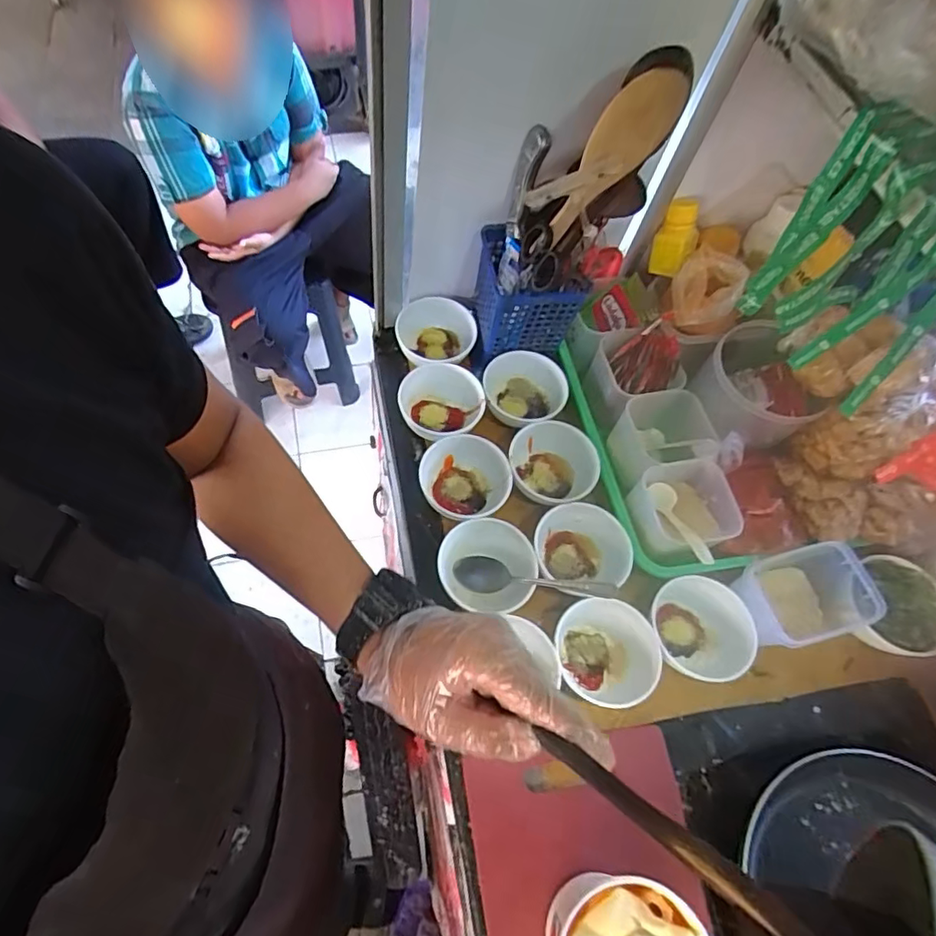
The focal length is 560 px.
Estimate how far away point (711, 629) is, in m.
0.501
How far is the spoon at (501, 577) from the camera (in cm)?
52.5
